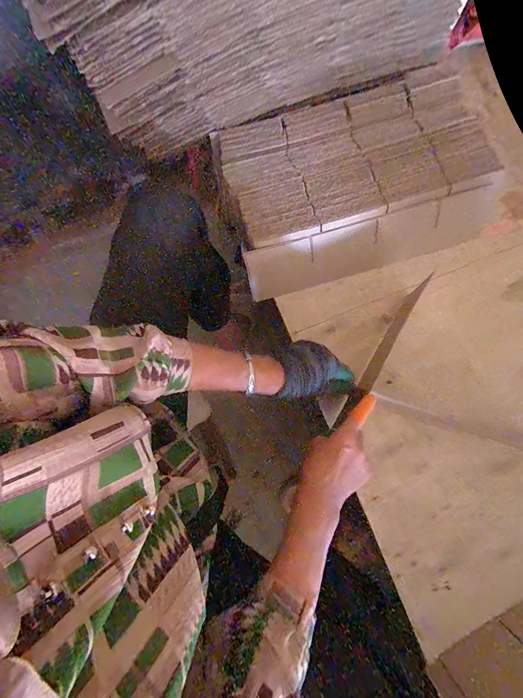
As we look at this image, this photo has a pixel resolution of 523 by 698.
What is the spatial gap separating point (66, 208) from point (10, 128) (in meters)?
0.138

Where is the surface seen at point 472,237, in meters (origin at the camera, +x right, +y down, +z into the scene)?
(0.417, -0.220, 0.583)

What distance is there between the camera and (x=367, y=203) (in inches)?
20.45

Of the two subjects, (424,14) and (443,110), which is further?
(443,110)

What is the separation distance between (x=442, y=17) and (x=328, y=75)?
0.189 meters

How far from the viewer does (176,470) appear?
0.370 m

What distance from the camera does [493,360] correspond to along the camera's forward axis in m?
0.571

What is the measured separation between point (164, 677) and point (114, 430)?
0.176 metres

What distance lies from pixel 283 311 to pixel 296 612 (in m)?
0.438

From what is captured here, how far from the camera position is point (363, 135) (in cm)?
53.4

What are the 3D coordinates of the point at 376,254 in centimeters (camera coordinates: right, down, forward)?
(22.5, -18.6, 57.9)

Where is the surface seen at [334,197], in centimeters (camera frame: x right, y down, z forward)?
(12.8, -26.7, 51.8)

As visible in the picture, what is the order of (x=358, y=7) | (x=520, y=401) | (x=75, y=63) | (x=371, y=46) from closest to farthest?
1. (x=75, y=63)
2. (x=358, y=7)
3. (x=371, y=46)
4. (x=520, y=401)

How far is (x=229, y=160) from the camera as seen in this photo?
0.528 meters

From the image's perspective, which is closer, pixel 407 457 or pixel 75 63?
pixel 75 63

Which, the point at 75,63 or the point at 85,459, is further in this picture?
the point at 75,63

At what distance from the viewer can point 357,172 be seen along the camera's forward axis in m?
0.526

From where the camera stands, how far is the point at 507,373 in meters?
0.567

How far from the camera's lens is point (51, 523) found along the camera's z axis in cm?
20.6

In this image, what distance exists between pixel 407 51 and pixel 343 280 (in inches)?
15.78

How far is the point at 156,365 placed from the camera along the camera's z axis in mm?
343

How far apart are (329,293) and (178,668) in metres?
0.545

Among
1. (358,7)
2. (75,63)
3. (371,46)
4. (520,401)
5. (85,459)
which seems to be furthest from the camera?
(520,401)
